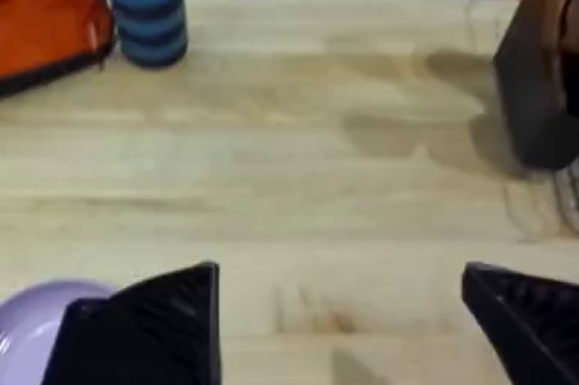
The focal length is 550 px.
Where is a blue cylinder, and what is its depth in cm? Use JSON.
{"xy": [147, 11], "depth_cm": 53.5}
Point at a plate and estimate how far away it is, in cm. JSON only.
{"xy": [14, 372], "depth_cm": 49.0}
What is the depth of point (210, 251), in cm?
53.5
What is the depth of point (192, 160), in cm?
57.2
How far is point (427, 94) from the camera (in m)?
0.60
